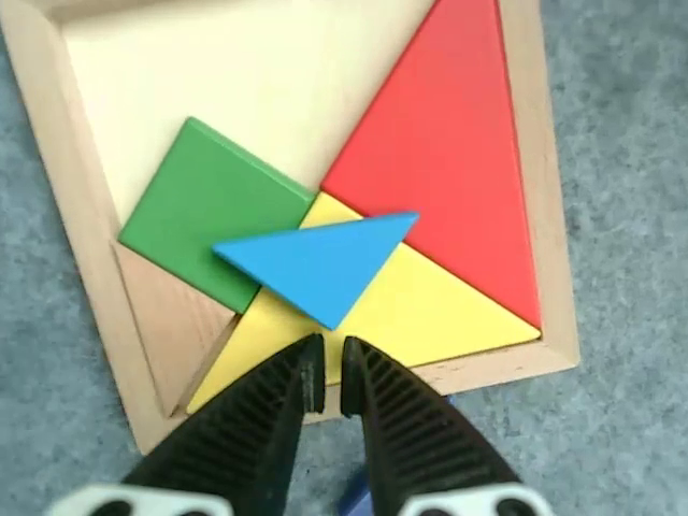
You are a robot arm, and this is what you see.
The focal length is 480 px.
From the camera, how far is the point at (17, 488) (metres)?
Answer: ~0.134 m.
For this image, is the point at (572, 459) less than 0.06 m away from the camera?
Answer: No.
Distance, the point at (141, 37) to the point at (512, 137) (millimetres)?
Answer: ~92 mm.
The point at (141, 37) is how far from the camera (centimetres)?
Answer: ~11.6 cm.
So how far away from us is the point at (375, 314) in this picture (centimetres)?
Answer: ~12.3 cm.
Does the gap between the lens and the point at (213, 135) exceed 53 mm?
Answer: Yes.
